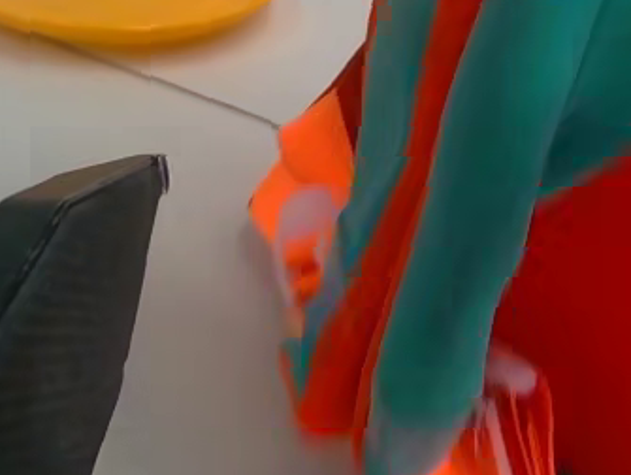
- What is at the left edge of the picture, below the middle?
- It is a dark grey or black tapered piece, likely a finger of the gripper.
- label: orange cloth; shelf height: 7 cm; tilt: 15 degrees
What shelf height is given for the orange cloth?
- 7 cm
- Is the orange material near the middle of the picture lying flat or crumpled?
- Crumpled
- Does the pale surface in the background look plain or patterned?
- Mostly plain, with a thin dark line
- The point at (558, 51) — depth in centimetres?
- 8.1 cm
